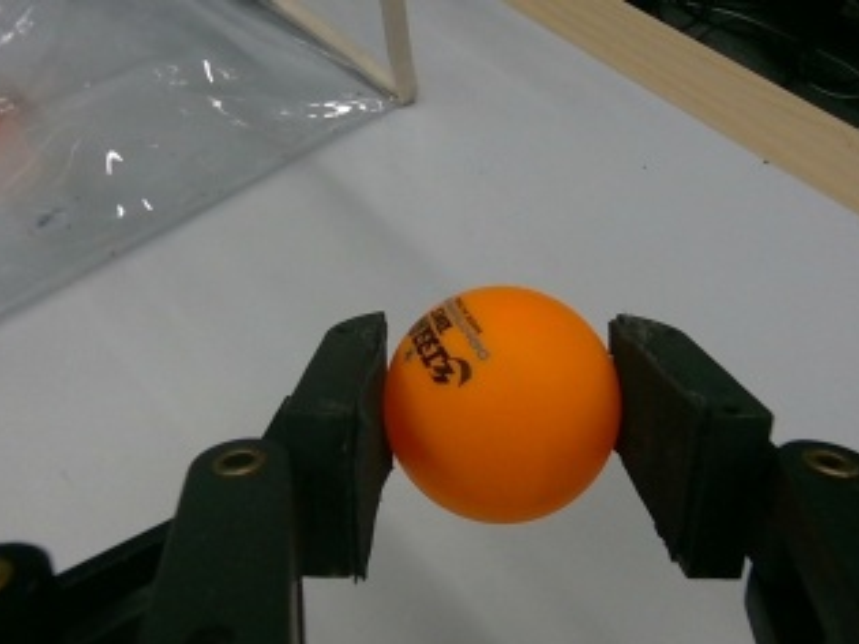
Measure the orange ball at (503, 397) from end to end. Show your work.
Actual size ≈ 3.3 cm
Opposite edges: (503, 287), (503, 522)
Apparent size = 522 - 287 = 235 px
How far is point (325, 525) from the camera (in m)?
0.073
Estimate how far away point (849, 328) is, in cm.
22.3
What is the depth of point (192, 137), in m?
0.258
